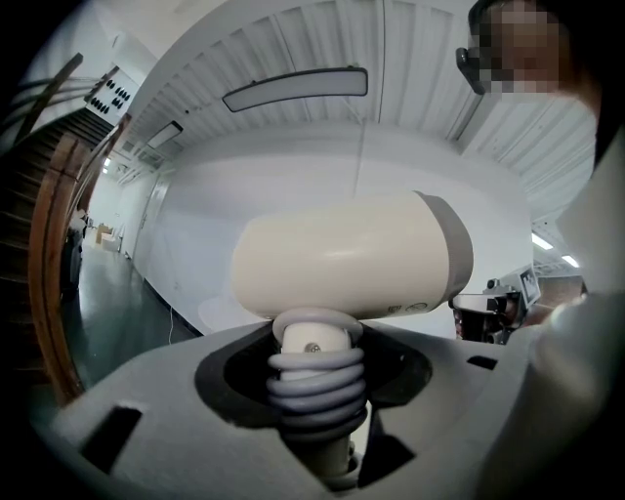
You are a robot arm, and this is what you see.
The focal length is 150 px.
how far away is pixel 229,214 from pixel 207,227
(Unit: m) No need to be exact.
0.33
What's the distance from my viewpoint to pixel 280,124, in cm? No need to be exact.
148
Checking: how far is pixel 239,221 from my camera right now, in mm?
1314
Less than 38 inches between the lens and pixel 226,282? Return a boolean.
False
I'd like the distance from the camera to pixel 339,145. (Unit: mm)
1221
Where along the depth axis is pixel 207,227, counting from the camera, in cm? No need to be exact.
142
